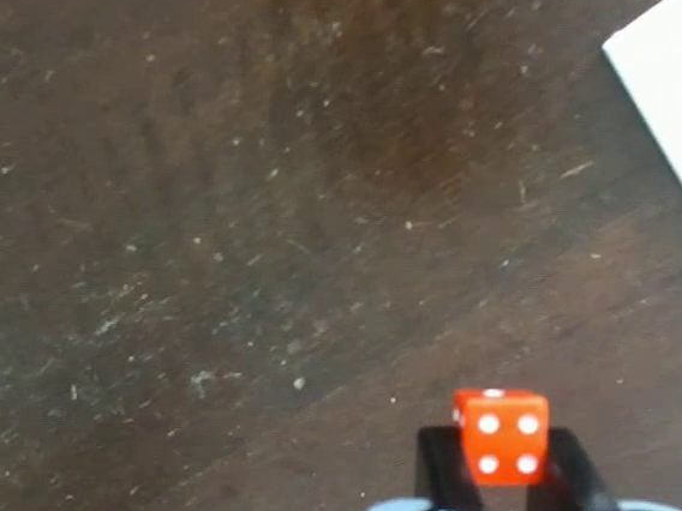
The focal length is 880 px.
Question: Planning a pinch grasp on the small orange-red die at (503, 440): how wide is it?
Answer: 15 millimeters

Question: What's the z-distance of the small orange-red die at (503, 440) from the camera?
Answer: 161 millimeters

